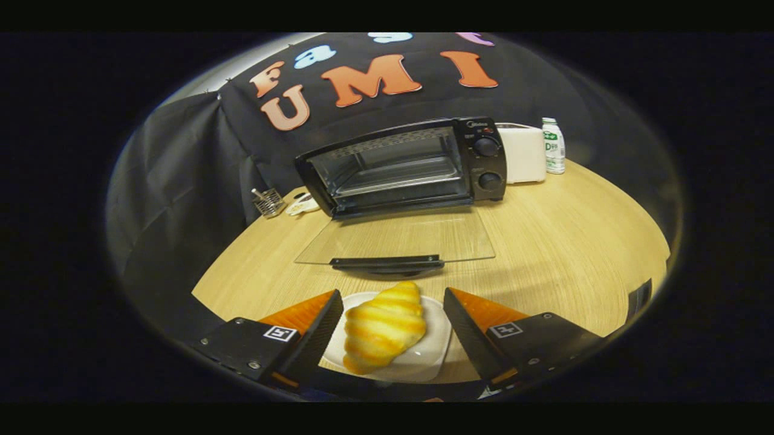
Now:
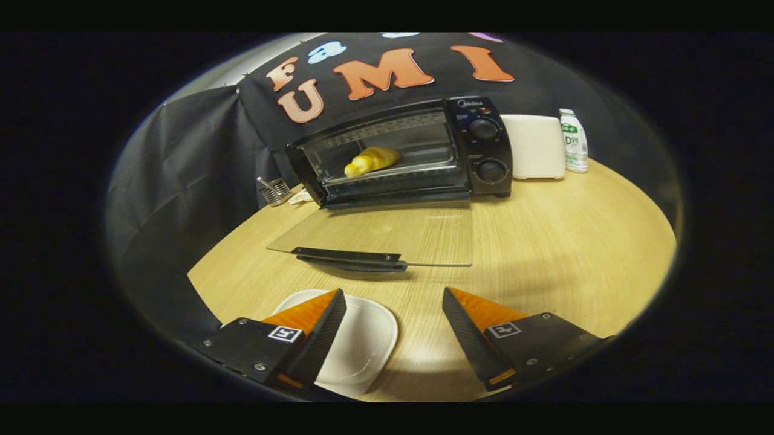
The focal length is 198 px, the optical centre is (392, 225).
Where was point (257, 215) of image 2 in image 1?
[252, 229]
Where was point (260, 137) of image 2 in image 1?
[242, 146]
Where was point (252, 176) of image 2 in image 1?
[238, 186]
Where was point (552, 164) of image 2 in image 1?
[537, 170]
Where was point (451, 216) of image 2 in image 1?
[458, 220]
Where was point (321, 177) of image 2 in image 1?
[330, 189]
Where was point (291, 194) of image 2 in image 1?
[286, 205]
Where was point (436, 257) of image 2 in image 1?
[456, 255]
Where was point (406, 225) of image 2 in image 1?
[421, 231]
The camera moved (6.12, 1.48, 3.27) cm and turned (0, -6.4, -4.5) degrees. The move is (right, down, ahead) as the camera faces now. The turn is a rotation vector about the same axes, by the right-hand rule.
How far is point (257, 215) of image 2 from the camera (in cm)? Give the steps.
In image 1: (252, 229)
Lens distortion: too large to triangulate
Depth ≈ 59.5 cm
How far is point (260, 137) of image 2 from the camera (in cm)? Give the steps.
In image 1: (242, 146)
Lens distortion: too large to triangulate
Depth ≈ 88.9 cm
